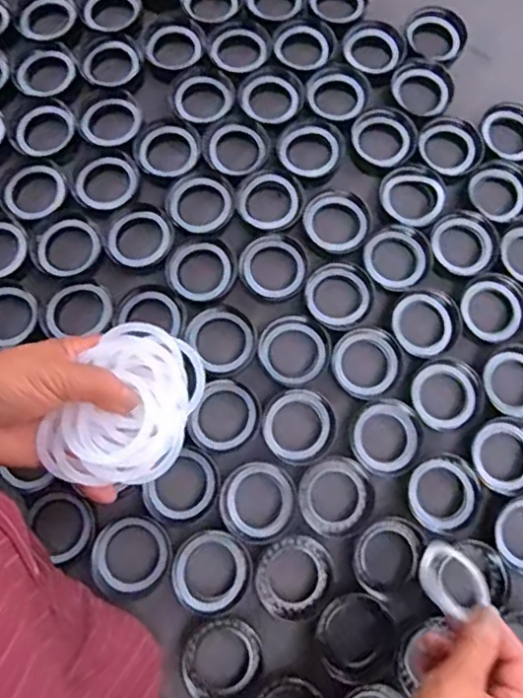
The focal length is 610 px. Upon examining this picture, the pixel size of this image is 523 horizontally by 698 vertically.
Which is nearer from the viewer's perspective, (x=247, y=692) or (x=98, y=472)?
(x=98, y=472)

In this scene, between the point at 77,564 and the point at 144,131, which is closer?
the point at 77,564

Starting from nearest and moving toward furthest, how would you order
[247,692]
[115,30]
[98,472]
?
[98,472]
[247,692]
[115,30]

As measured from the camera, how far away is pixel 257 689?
545mm

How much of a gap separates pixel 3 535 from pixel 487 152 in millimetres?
564

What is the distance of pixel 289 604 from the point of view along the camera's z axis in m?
0.561

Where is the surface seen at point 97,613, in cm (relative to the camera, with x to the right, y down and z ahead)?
(-13.0, 20.9, 50.4)

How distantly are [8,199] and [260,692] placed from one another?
525 mm

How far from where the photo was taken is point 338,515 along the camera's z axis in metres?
0.582

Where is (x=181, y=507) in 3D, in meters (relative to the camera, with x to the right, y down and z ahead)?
(-0.072, 0.142, 0.566)

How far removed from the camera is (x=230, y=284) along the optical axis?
23.50 inches

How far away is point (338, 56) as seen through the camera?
647mm

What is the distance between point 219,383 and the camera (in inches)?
22.82

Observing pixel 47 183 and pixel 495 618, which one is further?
pixel 47 183

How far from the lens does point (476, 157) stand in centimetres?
62.5

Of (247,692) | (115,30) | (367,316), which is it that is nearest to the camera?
(247,692)

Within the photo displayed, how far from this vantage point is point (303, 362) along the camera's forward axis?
23.81 inches

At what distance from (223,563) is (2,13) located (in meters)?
0.655

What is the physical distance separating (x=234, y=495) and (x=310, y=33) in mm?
511

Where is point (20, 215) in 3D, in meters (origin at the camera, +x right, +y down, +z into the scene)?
(-0.248, -0.138, 0.626)

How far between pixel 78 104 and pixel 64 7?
0.128m

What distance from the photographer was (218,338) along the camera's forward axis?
598 mm

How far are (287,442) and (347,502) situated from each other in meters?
0.080
